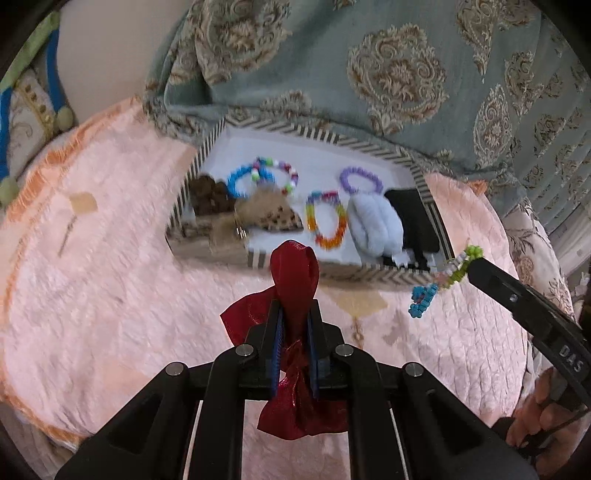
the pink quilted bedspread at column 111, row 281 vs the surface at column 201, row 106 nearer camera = pink quilted bedspread at column 111, row 281
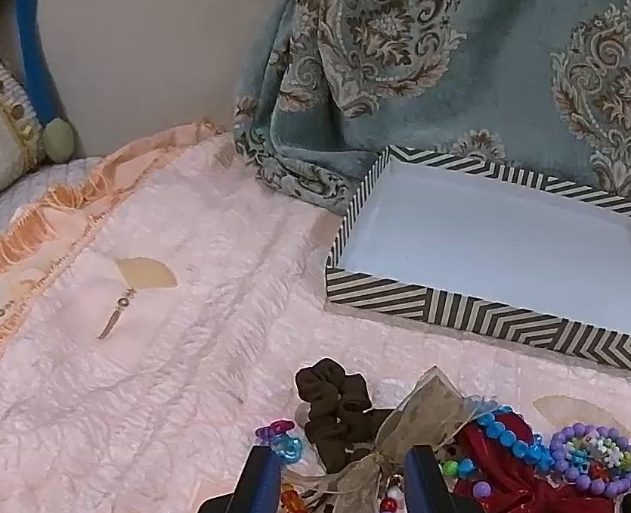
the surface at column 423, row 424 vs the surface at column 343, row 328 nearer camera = surface at column 423, row 424
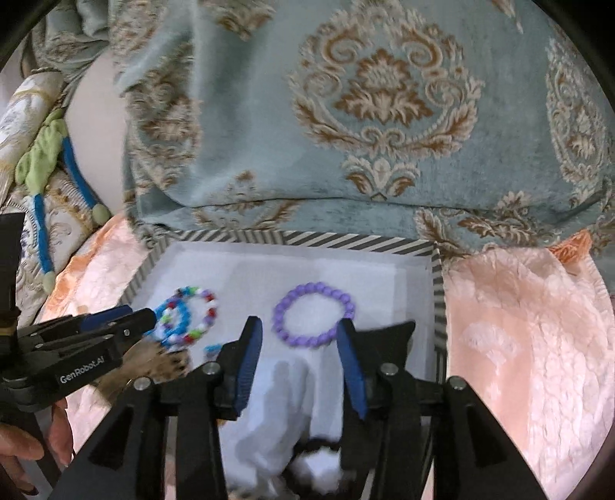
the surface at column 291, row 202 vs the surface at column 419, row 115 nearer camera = surface at column 419, row 115
